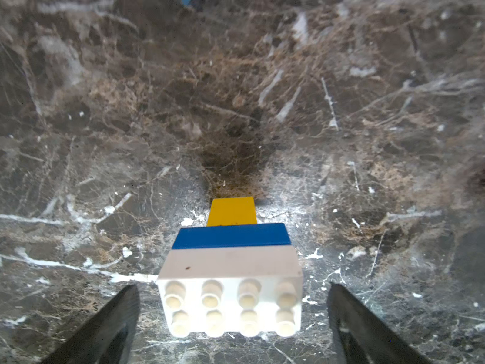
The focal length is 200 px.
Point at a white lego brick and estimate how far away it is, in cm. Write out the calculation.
Location: (207, 276)
Edge pixels: (159, 291), (301, 290)
Size in pixels = √((301 - 159)² + (291 - 290)²) = 142 px
Actual size ≈ 6.2 cm
Depth = focal length × actual size / size in pixels = 200 × 6.2 / 142 = 8.7 cm
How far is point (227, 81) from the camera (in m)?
0.134
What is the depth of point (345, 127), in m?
0.141
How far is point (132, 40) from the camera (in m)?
0.128
